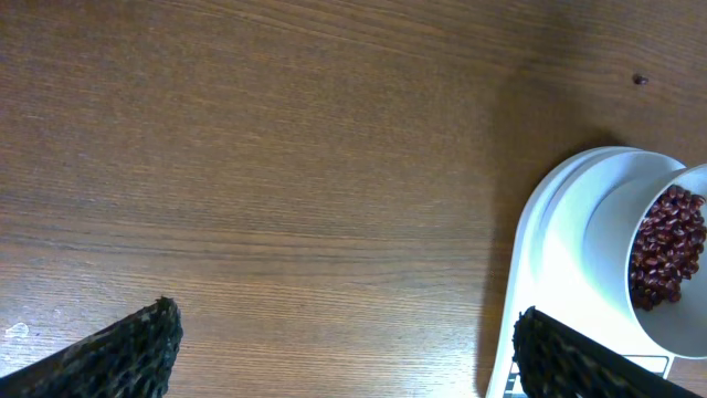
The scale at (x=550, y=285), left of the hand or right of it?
right
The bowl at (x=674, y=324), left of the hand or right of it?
right
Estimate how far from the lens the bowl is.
around 244 mm
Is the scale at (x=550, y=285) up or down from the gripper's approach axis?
down
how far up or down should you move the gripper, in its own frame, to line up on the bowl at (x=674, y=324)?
down by 112 mm
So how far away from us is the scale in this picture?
around 253 mm
